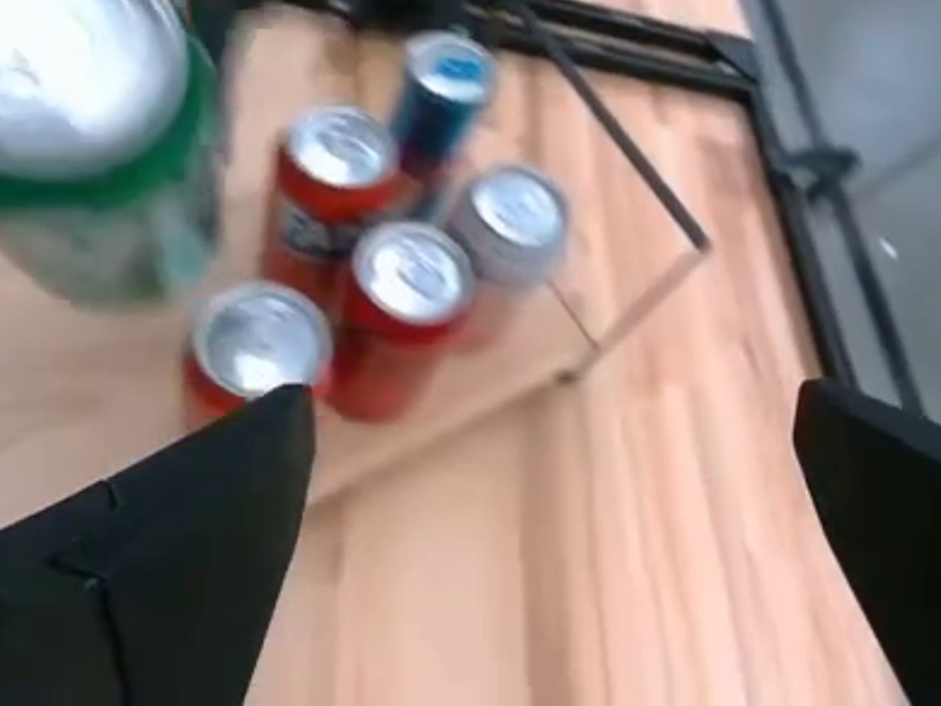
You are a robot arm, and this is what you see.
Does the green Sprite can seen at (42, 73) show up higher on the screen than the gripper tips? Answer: yes
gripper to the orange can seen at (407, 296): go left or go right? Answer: left
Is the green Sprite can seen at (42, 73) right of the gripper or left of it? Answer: left
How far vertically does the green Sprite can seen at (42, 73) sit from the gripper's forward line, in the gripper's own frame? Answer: up: 0.040 meters
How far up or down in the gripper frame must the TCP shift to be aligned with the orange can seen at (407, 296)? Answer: down: 0.081 meters
